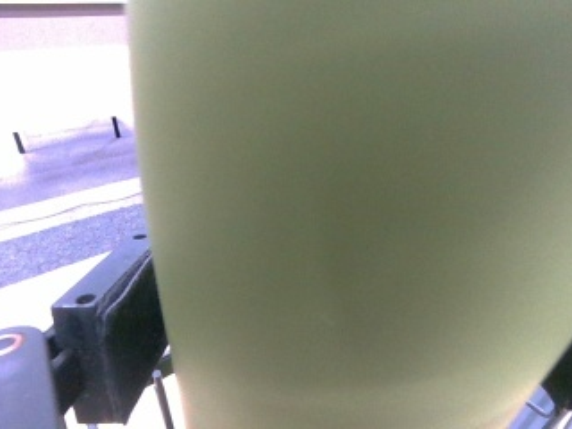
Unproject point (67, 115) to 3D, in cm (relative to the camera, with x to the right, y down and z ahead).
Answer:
(-74.7, -33.9, 135.2)

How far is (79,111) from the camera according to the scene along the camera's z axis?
137.0 centimetres

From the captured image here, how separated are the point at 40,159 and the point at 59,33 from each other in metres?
0.83

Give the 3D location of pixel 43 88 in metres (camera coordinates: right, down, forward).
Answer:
(-0.774, -0.404, 1.268)

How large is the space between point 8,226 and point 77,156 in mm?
559

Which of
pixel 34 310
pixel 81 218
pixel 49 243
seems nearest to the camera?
pixel 34 310

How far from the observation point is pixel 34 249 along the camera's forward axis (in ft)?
4.40

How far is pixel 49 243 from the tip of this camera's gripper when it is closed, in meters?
1.50

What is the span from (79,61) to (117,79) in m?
0.13

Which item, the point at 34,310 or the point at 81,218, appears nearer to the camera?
the point at 34,310

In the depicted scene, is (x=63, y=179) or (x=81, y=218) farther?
(x=63, y=179)

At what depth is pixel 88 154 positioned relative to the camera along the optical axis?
1.91 meters

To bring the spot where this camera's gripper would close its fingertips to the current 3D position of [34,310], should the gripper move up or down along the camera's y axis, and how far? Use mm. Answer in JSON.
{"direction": "down", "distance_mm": 58}

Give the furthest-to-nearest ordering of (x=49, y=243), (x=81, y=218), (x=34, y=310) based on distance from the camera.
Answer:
1. (x=81, y=218)
2. (x=49, y=243)
3. (x=34, y=310)

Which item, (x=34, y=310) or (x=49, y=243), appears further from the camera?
(x=49, y=243)

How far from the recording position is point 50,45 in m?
1.22

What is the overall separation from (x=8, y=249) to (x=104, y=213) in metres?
0.32

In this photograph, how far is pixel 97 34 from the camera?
4.178 feet

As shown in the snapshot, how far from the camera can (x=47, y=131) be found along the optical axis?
6.874 ft

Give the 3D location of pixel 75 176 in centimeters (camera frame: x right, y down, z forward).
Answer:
(-92.1, -16.9, 173.8)

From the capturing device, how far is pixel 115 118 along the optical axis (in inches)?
86.96

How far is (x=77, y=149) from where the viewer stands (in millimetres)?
1949

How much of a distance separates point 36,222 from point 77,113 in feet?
1.44

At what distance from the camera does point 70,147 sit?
1957 millimetres

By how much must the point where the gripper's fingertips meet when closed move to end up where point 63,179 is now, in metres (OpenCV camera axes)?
(-0.977, -0.159, 1.603)

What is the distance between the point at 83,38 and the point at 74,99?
20.2 centimetres
